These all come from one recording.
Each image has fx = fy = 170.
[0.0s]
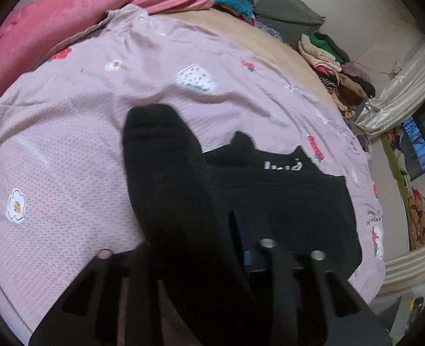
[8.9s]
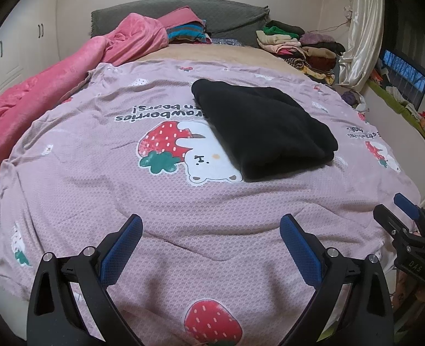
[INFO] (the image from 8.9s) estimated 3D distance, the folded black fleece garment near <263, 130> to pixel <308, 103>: 41 cm
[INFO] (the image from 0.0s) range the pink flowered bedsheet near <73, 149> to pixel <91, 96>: 6 cm
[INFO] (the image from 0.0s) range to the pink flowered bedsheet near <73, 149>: 12 cm
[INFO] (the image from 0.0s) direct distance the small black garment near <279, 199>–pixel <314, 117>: 38 cm
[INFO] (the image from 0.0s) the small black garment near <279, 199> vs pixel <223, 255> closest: pixel <223, 255>
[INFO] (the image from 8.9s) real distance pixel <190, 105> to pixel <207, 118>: 6 cm
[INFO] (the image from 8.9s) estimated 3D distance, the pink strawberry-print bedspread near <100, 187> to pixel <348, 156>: 47 cm
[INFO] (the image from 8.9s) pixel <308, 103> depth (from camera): 46 cm
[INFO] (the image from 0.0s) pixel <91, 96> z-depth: 13 cm
